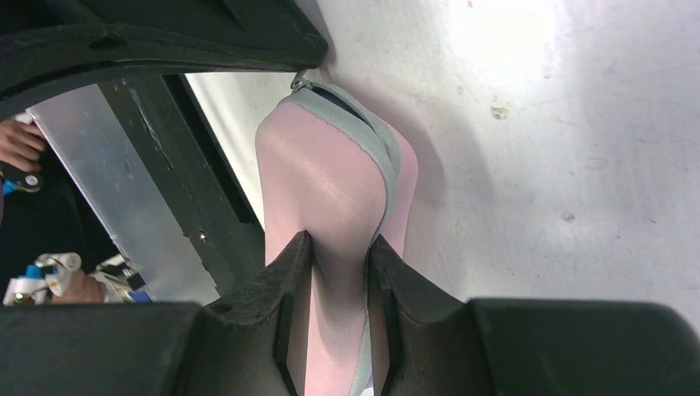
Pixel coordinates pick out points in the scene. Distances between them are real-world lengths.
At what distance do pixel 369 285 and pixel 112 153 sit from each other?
43.2cm

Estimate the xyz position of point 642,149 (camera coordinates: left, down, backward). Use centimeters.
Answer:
(-8.5, -1.4, -10.1)

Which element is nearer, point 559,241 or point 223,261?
point 559,241

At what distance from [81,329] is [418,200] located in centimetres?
14.3

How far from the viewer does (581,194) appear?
0.12 meters

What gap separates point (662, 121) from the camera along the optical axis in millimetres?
96

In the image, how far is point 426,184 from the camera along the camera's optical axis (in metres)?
0.16

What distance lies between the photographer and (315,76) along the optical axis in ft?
0.55

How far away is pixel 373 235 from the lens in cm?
11.9

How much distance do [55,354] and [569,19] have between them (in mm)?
126

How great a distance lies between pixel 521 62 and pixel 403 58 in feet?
0.14

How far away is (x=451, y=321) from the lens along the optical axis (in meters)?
0.04

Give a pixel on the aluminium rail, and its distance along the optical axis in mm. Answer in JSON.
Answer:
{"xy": [124, 198], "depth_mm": 493}

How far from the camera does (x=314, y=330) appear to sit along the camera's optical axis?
145 millimetres

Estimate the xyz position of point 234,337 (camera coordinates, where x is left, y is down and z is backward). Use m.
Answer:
(0.014, 0.017, -0.044)

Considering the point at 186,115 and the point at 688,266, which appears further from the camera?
the point at 186,115

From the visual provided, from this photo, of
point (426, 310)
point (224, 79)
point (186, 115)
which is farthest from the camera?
point (186, 115)

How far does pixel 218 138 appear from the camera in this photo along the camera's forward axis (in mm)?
253
